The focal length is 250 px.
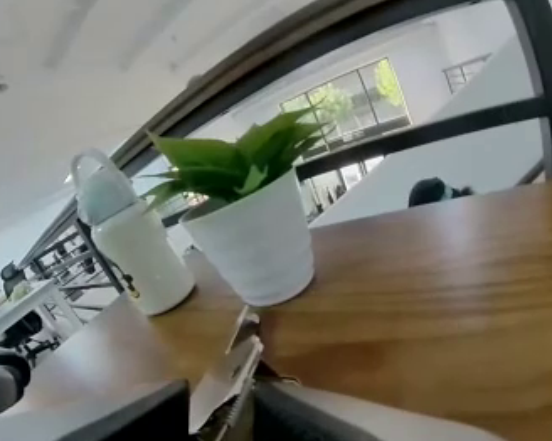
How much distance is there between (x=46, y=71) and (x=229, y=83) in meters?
4.772

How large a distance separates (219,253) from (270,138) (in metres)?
0.094

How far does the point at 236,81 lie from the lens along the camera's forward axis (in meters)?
0.430

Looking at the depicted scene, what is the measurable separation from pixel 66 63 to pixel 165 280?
195.30 inches

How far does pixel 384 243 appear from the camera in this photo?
0.809 ft

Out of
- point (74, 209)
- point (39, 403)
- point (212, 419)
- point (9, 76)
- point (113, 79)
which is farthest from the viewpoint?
point (113, 79)

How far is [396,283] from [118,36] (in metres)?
5.009

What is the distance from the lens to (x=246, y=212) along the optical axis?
175mm

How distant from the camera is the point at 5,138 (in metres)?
2.861

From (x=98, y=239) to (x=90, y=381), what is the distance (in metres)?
0.161

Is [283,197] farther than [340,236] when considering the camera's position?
No

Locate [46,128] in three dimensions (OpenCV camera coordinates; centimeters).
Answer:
(-401.8, -186.7, 339.1)

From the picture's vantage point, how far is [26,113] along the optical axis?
9.763 feet

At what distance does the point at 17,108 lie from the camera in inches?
110.01

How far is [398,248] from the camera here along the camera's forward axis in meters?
0.229

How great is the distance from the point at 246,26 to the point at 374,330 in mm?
6101

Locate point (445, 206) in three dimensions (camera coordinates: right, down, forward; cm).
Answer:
(18.3, -1.9, 26.6)

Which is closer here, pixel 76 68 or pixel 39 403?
pixel 39 403

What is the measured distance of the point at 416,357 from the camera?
0.123 metres

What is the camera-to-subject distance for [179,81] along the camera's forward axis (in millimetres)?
5033

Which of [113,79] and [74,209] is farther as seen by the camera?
[113,79]

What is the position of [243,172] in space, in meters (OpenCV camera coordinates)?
(-0.022, -0.034, 0.180)

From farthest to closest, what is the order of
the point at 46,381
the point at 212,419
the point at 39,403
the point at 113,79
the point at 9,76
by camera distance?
the point at 113,79 → the point at 9,76 → the point at 46,381 → the point at 39,403 → the point at 212,419
